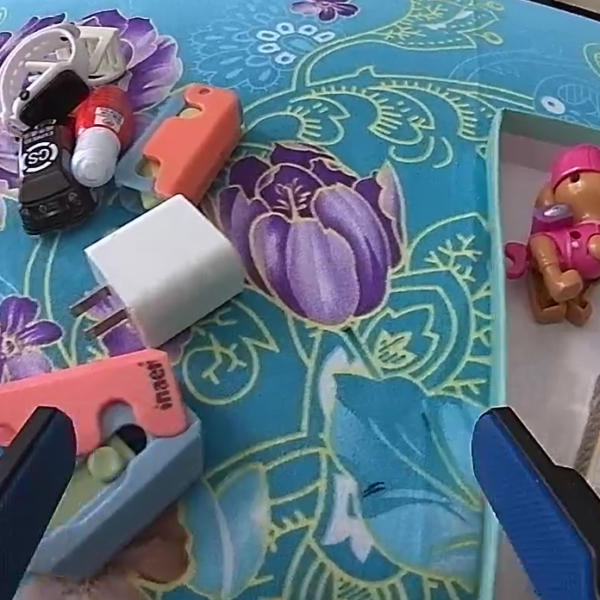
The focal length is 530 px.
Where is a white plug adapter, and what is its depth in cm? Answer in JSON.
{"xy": [169, 264], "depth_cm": 17.3}
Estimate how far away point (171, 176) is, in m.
0.206
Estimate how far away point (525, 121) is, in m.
0.212
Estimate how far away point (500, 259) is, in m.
0.163
